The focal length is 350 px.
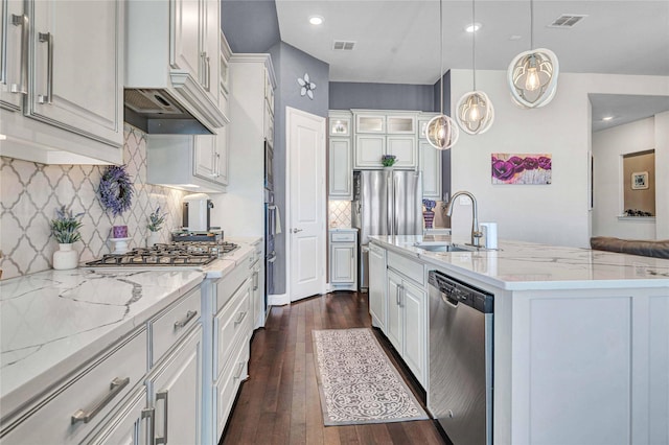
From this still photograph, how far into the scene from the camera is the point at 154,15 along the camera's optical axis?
4.59 ft

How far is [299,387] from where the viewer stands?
2291 millimetres

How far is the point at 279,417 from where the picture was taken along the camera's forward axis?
6.38 feet

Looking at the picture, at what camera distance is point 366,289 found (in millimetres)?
5234

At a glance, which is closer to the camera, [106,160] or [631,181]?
[106,160]

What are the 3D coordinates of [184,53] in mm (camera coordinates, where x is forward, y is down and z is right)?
(1585, -758, -673)

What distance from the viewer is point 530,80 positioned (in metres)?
2.41

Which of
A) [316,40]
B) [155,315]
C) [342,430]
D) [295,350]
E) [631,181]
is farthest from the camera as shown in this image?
[631,181]

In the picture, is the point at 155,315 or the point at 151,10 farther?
the point at 151,10

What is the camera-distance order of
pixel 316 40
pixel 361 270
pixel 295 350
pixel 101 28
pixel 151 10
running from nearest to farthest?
pixel 101 28 < pixel 151 10 < pixel 295 350 < pixel 316 40 < pixel 361 270

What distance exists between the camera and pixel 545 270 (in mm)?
1438

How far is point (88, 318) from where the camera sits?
0.77 m

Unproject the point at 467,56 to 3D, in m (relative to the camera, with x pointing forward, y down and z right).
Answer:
(4.87, -2.28, 1.84)

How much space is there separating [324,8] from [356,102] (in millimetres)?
2168

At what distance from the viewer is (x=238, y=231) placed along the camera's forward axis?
350 centimetres

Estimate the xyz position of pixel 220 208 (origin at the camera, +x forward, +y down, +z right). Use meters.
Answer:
(3.50, -0.14, -1.14)

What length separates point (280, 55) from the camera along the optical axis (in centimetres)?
440

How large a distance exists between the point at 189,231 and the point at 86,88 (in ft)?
5.84

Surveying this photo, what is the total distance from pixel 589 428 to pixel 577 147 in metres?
5.40

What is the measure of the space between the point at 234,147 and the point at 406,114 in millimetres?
3120

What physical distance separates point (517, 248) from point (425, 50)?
3.46m

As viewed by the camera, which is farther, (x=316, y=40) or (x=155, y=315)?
(x=316, y=40)

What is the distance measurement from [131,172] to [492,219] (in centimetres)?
488
